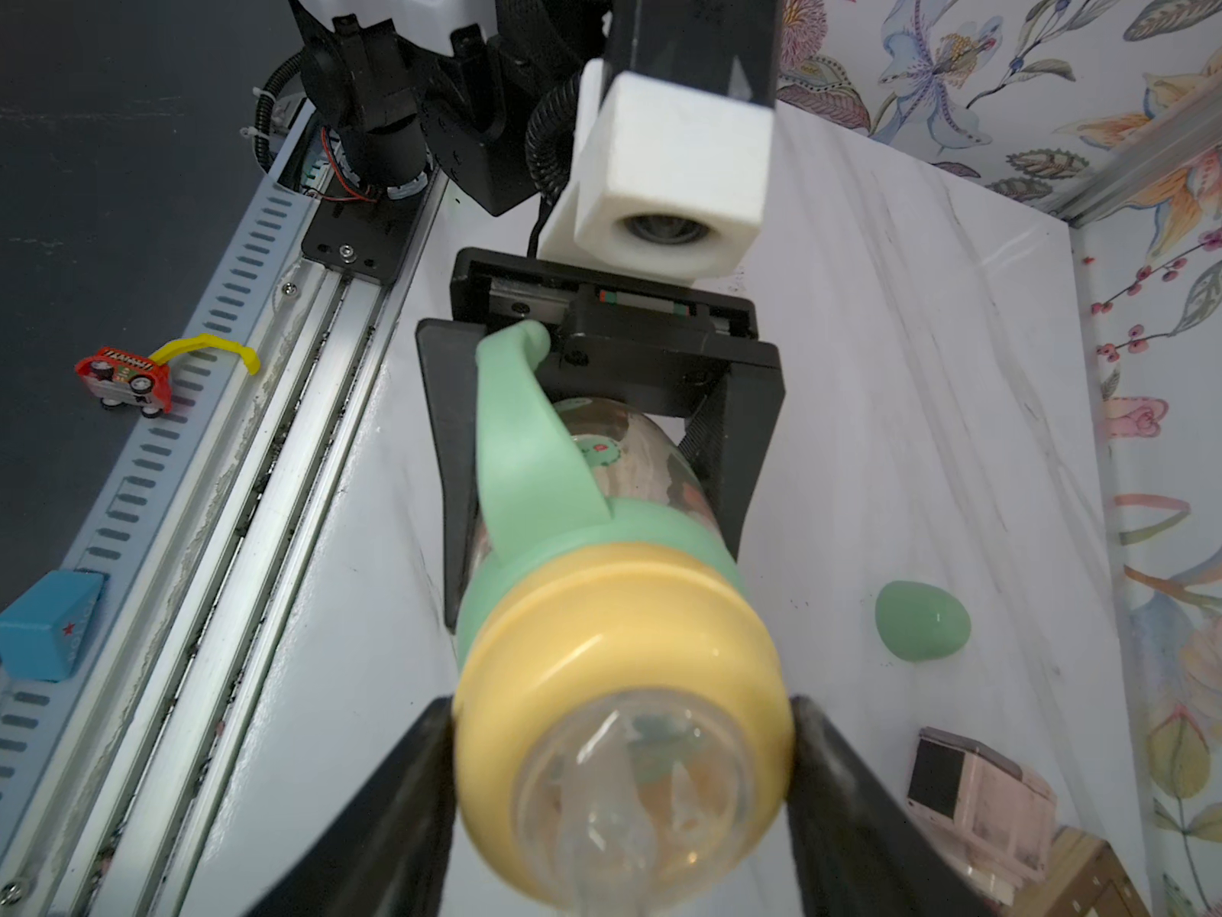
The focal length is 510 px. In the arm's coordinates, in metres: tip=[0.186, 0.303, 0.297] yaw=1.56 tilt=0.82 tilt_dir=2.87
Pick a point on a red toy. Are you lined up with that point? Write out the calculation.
Red toy: pixel (125, 380)
Where the gripper would land if lowered vertically: (622, 732)
Offset right in the image: about -0.247 m
Offset up in the image: about 0.147 m
Image right, in the arm's axes = (cos(yaw), sin(yaw)) = (cos(1.56), sin(1.56)) = (0.011, 1.000)
Image up, in the arm's axes = (-sin(yaw), cos(yaw)) = (-1.000, 0.011)
Move = offset right * image right + offset up * image up = -0.247 * (0.011, 1.000) + 0.147 * (-1.000, 0.011) = (-0.150, -0.245) m
Goal = tip + move = (0.186, 0.303) + (-0.150, -0.245) = (0.036, 0.058) m
Length of the move = sqrt((-0.150)^2 + (-0.245)^2) = 0.287 m
Lined up (within 0.02 m)? 0.287 >= 0.02, so no
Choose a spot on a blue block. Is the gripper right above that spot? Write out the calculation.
Blue block: pixel (45, 624)
Where the gripper would land if lowered vertically: (622, 732)
Offset right in the image: about -0.248 m
Offset up in the image: about 0.013 m
Image right, in the arm's axes = (cos(yaw), sin(yaw)) = (cos(1.56), sin(1.56)) = (0.011, 1.000)
Image up, in the arm's axes = (-sin(yaw), cos(yaw)) = (-1.000, 0.011)
Move = offset right * image right + offset up * image up = -0.248 * (0.011, 1.000) + 0.013 * (-1.000, 0.011) = (-0.016, -0.248) m
Goal = tip + move = (0.186, 0.303) + (-0.016, -0.248) = (0.170, 0.055) m
Length of the move = sqrt((-0.016)^2 + (-0.248)^2) = 0.249 m
Lined up (within 0.02 m)? 0.249 >= 0.02, so no
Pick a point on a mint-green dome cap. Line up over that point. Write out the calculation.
Mint-green dome cap: pixel (923, 620)
Where the gripper would land if lowered vertically: (622, 732)
Offset right in the image: about 0.312 m
Offset up in the image: about 0.023 m
Image right, in the arm's axes = (cos(yaw), sin(yaw)) = (cos(1.56), sin(1.56)) = (0.011, 1.000)
Image up, in the arm's axes = (-sin(yaw), cos(yaw)) = (-1.000, 0.011)
Move = offset right * image right + offset up * image up = 0.312 * (0.011, 1.000) + 0.023 * (-1.000, 0.011) = (-0.020, 0.312) m
Goal = tip + move = (0.186, 0.303) + (-0.020, 0.312) = (0.166, 0.615) m
Length of the move = sqrt((-0.020)^2 + 0.312^2) = 0.313 m
Already lined up (within 0.02 m)? 0.313 >= 0.02, so no
